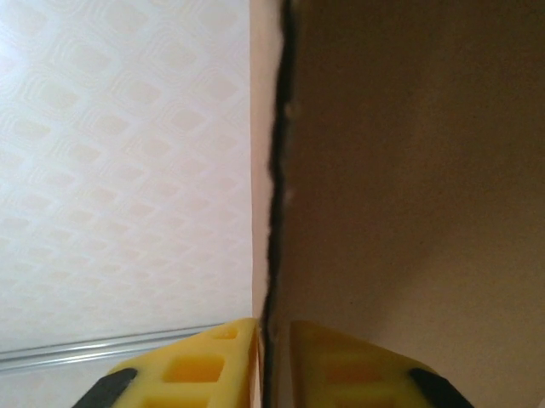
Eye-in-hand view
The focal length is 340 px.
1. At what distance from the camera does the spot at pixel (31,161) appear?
Looks like 0.335 m.
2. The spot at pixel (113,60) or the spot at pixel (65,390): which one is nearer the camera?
The closer one is the spot at pixel (113,60).
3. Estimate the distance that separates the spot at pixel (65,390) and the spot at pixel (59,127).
I get 0.604 m.
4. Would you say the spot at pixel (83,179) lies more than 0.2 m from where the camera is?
Yes
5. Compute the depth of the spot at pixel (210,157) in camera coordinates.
0.376 m.
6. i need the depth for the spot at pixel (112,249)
Maybe 0.468 m.
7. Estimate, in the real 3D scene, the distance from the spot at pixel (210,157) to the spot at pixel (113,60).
My estimate is 0.135 m.
